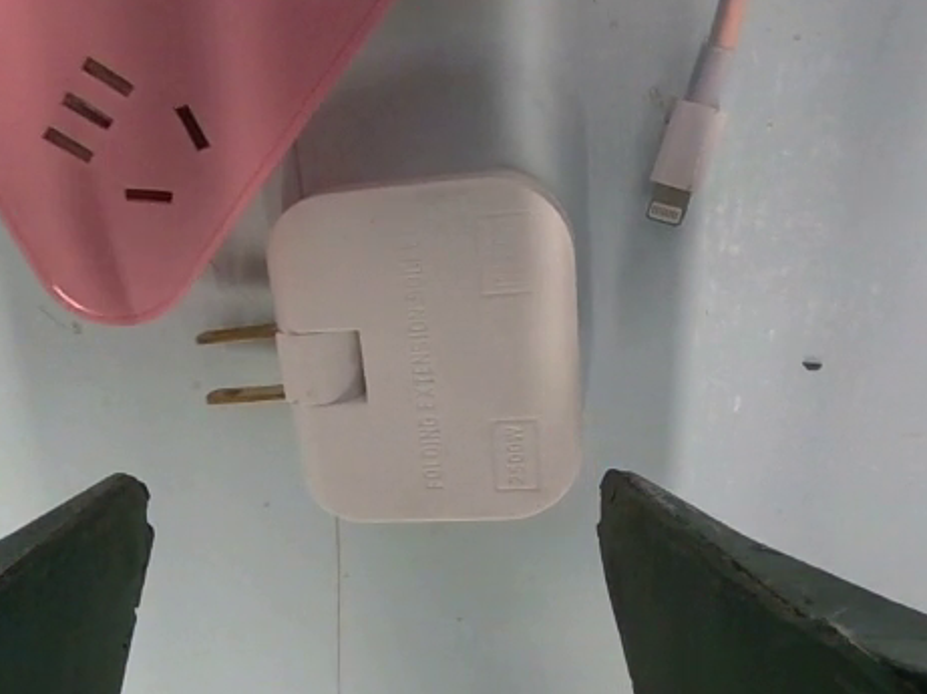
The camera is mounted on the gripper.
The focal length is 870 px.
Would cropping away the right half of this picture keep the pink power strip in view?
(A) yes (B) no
(A)
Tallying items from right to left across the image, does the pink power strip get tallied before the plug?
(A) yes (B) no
(B)
